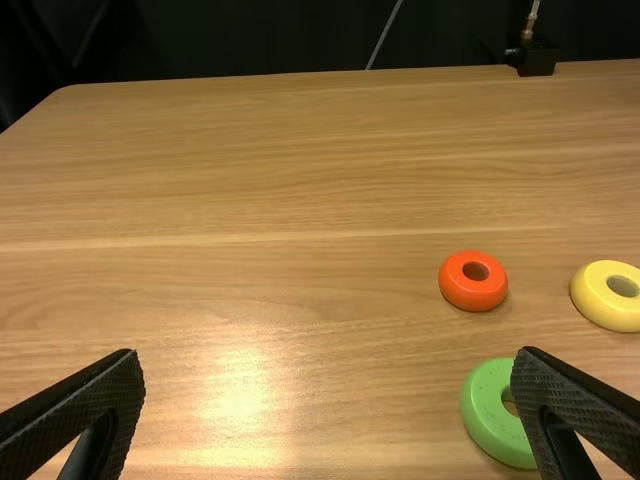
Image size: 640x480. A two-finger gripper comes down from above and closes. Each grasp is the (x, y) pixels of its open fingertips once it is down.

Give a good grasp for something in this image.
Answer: [[422, 273], [521, 305]]

